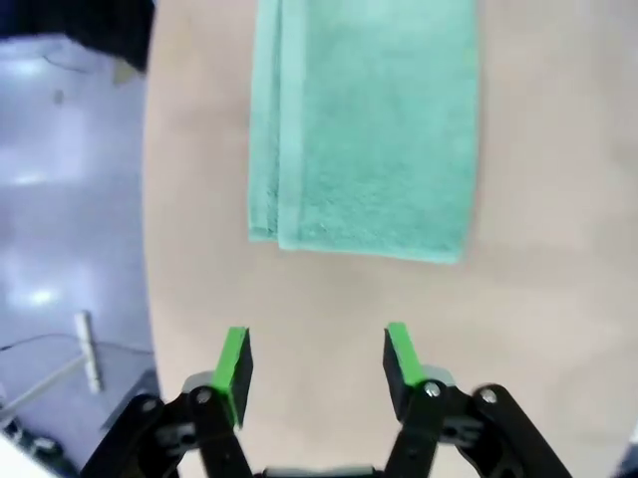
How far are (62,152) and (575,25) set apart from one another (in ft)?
6.21

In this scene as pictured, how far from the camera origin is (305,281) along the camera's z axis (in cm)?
31.7

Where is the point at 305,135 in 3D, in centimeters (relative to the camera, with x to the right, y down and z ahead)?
(-1.0, -8.9, 28.6)

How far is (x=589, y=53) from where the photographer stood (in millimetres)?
216

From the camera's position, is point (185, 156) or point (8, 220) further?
point (8, 220)

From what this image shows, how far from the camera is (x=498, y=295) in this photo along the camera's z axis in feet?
0.93

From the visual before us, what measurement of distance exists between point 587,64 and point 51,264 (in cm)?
214.9

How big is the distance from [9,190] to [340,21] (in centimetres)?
224.8

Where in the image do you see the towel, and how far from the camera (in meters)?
(370, 119), 0.273 meters

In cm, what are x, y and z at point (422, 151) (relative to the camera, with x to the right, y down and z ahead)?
(8.2, -7.4, 27.1)

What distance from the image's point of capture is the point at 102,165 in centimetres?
135.6

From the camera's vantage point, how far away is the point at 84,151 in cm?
136.4

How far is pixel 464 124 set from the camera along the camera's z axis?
0.26 metres

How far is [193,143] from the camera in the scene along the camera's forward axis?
0.31 m

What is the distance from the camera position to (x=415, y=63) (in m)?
0.25

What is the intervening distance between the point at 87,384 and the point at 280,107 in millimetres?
2160

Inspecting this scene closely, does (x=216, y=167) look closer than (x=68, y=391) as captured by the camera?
Yes

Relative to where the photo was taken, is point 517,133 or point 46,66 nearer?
point 517,133
